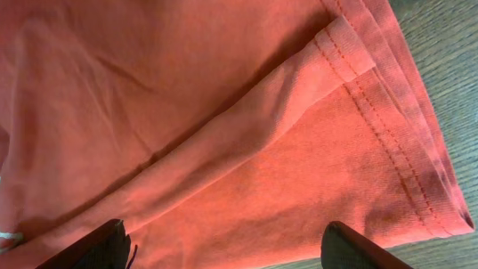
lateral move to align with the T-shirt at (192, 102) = Left 2.0 cm.
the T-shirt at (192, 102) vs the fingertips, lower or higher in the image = Higher.
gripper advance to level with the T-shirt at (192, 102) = 9.4 cm.
